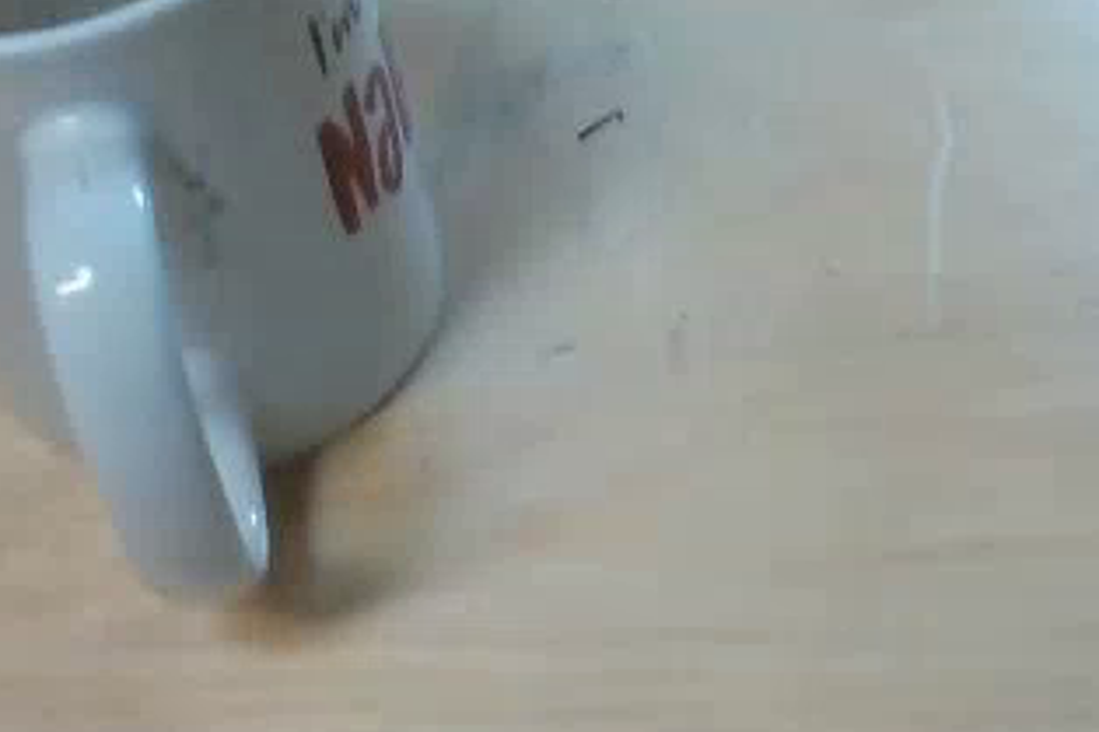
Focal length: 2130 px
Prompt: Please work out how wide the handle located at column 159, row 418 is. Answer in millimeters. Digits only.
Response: 18

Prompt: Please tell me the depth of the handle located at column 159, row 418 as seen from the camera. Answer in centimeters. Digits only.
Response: 27.9

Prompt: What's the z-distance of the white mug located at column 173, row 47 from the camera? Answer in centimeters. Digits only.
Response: 28.2

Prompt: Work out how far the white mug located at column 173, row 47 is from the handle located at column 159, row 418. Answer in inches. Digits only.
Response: 1.9

